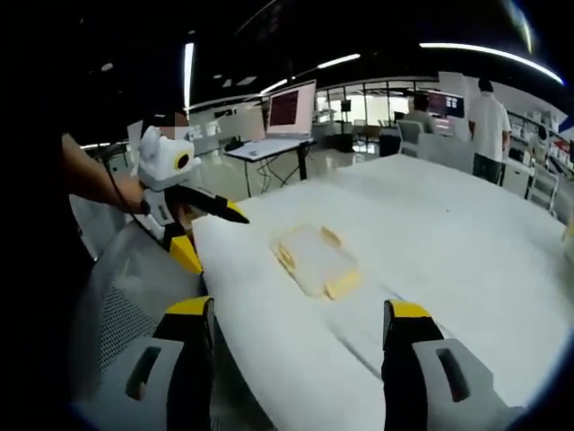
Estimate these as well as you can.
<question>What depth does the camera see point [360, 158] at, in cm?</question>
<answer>Close to 403.4 centimeters.</answer>
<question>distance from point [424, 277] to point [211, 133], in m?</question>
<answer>My estimate is 5.387 meters.</answer>
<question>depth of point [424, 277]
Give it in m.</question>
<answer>Point [424, 277] sits about 0.259 meters away.</answer>
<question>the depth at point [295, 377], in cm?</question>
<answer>16.3 centimeters.</answer>
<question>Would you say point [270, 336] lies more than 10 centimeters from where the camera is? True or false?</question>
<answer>True.</answer>
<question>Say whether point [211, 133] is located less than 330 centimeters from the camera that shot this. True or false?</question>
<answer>False.</answer>
